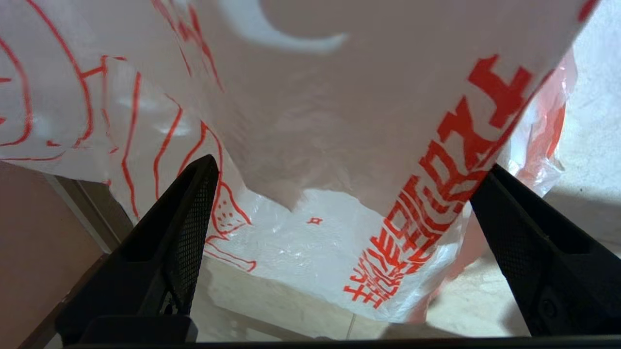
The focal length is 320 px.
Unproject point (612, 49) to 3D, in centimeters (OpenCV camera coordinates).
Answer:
(15.2, -6.3, 15.5)

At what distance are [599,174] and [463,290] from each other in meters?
0.17

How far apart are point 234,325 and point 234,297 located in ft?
0.35

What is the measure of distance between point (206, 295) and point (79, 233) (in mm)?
235

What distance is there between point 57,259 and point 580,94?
47.2cm

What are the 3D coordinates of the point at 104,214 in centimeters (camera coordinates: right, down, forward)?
(-24.5, 4.5, 38.2)

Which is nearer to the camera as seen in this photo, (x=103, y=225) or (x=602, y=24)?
(x=602, y=24)

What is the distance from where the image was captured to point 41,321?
34.1cm

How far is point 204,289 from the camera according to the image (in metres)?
0.52

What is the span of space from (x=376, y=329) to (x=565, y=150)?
1.071 feet

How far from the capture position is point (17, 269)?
30.5 centimetres

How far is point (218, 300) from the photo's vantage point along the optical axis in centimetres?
52.3

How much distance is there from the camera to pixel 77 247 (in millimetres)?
361

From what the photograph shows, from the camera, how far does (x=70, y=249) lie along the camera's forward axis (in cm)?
35.3

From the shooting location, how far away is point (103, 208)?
379mm

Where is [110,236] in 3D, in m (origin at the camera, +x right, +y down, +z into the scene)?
(-0.248, 0.076, 0.399)

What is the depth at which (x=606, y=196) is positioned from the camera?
20.4 cm

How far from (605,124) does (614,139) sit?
0.01 metres

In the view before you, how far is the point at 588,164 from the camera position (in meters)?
0.20

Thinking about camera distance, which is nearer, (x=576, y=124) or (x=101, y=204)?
(x=576, y=124)
